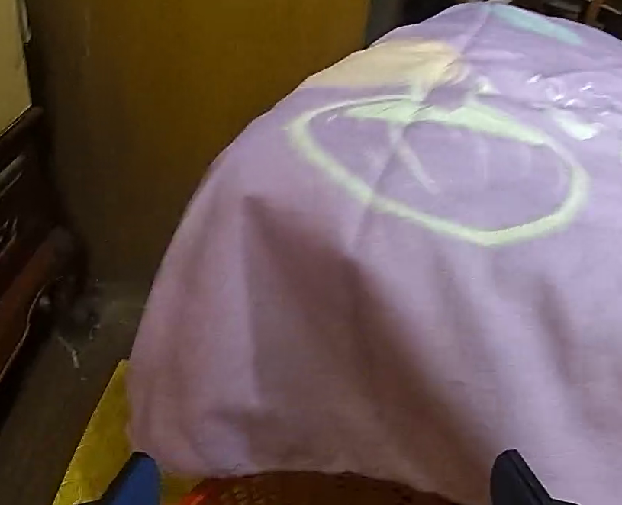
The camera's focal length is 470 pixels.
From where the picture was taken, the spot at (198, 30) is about 0.47 metres away.
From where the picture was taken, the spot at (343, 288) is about 0.20 metres away.
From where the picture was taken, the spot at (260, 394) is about 0.24 metres away.
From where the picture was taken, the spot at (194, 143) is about 0.56 metres away.
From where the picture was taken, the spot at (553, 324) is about 0.17 metres away.
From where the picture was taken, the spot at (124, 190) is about 0.63 metres away.
